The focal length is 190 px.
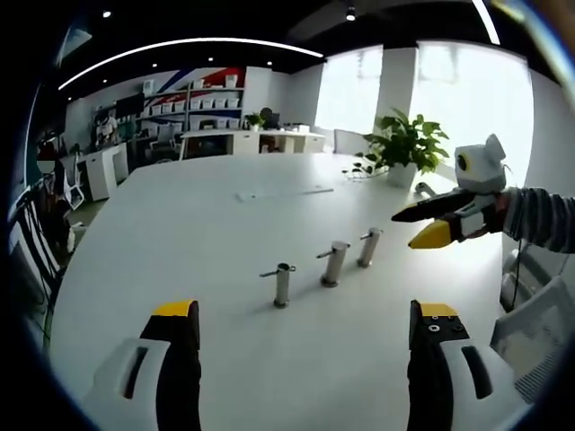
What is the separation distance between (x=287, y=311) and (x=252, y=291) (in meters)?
0.053

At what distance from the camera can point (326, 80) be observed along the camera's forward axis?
11.421 feet

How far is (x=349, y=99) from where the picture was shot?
10.094ft

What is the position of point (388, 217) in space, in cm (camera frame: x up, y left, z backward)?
(0.7, -24.1, -48.1)

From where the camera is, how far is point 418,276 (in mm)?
285

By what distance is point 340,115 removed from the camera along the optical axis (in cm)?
338.9

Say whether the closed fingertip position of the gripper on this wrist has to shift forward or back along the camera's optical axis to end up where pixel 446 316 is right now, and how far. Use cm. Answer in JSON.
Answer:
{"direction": "back", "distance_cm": 4.6}

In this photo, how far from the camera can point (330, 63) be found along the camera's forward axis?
322.3 centimetres

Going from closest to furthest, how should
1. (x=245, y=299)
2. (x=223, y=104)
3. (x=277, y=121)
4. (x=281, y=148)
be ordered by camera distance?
(x=245, y=299), (x=277, y=121), (x=281, y=148), (x=223, y=104)

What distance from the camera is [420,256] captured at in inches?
13.29

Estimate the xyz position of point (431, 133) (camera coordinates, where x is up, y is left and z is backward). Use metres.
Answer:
(0.378, -0.573, -0.622)

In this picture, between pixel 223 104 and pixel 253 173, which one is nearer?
pixel 253 173

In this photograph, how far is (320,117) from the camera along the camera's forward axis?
393.1 centimetres

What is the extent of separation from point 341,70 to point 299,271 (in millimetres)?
4315

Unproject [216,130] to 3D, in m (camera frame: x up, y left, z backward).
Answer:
(1.716, 1.606, -3.114)

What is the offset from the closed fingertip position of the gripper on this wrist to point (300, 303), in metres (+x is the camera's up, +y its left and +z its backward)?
(-0.047, 0.003, -0.110)

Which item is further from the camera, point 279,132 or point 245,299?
point 279,132

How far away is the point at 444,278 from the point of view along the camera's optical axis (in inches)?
10.93

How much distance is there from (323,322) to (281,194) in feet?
1.276

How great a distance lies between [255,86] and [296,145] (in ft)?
9.064

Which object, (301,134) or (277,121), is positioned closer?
(301,134)

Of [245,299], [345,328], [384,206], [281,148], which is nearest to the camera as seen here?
[345,328]

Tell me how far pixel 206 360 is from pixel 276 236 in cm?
24.5

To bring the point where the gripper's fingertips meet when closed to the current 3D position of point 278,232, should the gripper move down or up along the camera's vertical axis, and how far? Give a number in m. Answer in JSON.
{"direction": "up", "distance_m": 0.036}

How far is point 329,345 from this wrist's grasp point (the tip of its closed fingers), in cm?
10.4

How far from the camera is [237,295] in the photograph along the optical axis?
8.76 inches

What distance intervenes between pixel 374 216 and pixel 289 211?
0.220 metres
